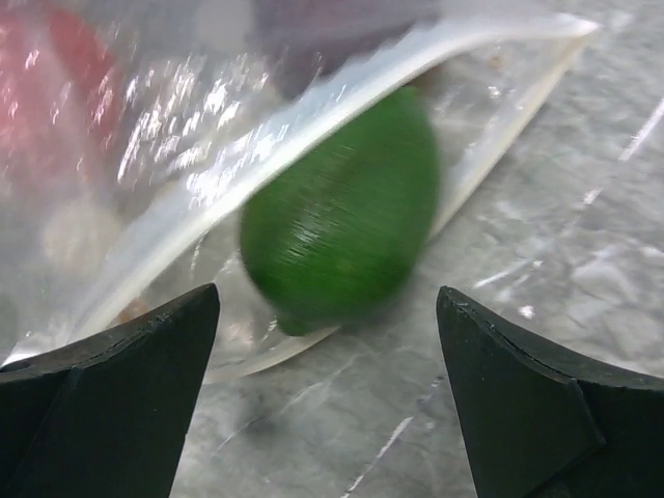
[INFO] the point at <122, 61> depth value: 19.8 cm
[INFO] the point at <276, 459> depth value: 17.0 cm
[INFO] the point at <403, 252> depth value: 13.9 cm
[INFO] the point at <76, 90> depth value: 19.8 cm
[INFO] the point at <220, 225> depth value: 18.4 cm
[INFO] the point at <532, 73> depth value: 18.0 cm
